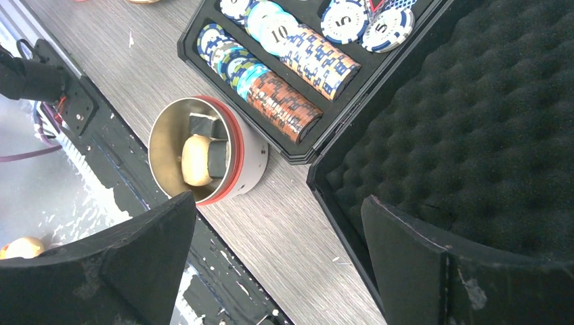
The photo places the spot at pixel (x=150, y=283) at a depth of 99mm.
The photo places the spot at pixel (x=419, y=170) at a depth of 208mm.
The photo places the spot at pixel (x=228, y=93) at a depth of 309mm.
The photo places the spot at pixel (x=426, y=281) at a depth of 82mm.
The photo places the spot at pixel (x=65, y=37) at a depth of 502mm.
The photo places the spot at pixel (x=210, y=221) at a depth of 389mm.
